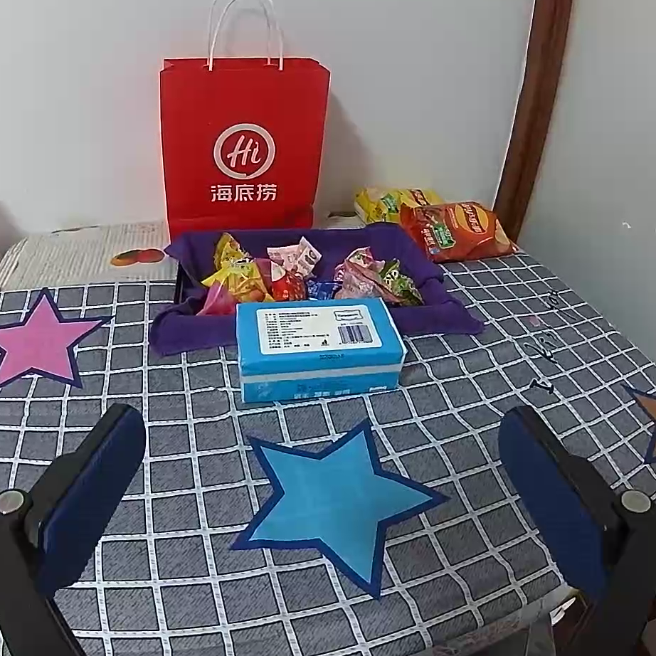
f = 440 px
the blue box breadth ... 9.7 centimeters
the purple cloth-lined basket vs the red paper bag at (x=240, y=123) nearer ... The purple cloth-lined basket
the blue box end-to-end length ... 15.5 centimeters
